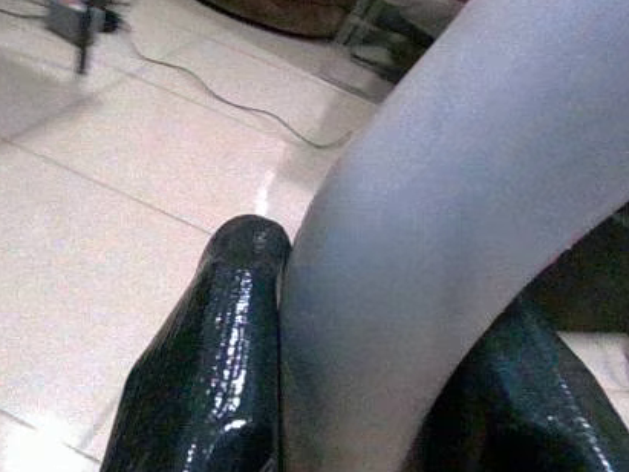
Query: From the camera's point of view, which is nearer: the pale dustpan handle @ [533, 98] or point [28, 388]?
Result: Should be the pale dustpan handle @ [533, 98].
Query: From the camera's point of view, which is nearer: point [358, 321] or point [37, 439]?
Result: Should be point [358, 321].
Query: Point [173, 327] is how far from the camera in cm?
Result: It's 6.3 cm away.
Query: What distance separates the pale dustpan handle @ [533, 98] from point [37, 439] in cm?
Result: Just about 86.6 cm.
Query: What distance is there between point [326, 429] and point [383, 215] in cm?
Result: Estimated: 2.5 cm.
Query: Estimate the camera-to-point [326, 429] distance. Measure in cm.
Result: Close to 7.0 cm.
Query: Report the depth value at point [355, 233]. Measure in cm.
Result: Looks like 6.3 cm.
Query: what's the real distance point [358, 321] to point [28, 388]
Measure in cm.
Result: 88.8 cm or so.
